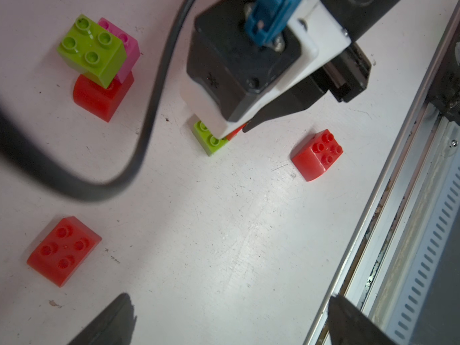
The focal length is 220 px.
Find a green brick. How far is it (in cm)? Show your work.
Position in the image: (91, 50)
Edge pixels: (79, 72), (106, 30)
Span in the image = √((106 − 79)² + (72 − 30)²) = 50 px
True span ≈ 3.4 cm
Depth = focal length × true span / span in the image = 220 × 3.4 / 50 = 15.0 cm
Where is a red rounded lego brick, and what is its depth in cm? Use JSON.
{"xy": [100, 100], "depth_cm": 19.5}
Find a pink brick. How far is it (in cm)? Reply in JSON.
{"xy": [131, 47], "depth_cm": 18.5}
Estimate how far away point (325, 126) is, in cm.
27.0
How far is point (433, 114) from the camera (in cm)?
31.6
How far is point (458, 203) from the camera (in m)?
0.312
